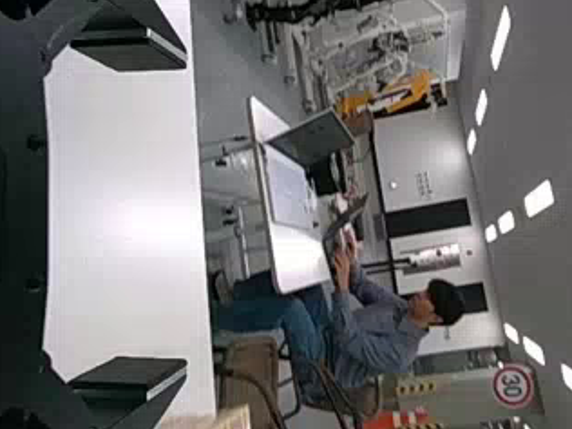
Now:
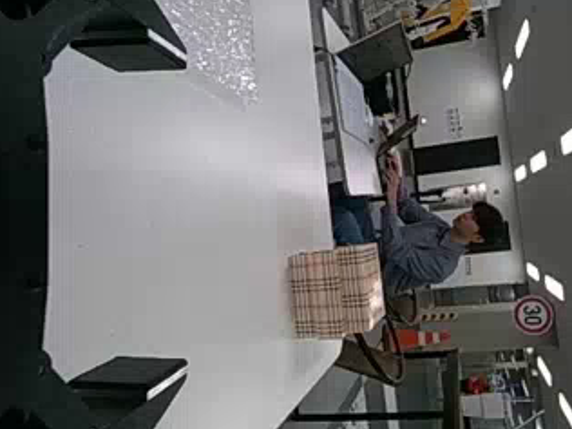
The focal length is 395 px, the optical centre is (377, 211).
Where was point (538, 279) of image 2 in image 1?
[517, 342]
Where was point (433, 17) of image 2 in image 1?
[395, 89]
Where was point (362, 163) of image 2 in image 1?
[302, 252]
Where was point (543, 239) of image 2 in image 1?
[519, 300]
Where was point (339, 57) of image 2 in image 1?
[270, 144]
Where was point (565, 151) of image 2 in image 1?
[530, 213]
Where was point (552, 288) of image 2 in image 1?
[532, 352]
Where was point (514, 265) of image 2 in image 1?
[493, 326]
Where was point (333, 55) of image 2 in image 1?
[262, 144]
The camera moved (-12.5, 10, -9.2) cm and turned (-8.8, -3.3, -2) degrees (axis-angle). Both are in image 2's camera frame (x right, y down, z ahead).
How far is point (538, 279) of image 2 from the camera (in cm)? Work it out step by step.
In image 1: (517, 342)
Lens distortion: small
Corrected for the turn = (517, 342) rotated by (8.8, 3.3, 2) degrees = (534, 285)
Parallax in y = 285 − 279 = 6 px, too small to triangulate
Estimated depth ≈ 860.4 cm
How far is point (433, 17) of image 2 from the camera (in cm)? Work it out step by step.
In image 1: (395, 89)
Lens distortion: small
Corrected for the turn = (395, 89) rotated by (8.8, 3.3, 2) degrees = (425, 19)
Parallax in x = 425 − 433 = -8 px, too small to triangulate
Estimated depth ≈ 600.3 cm
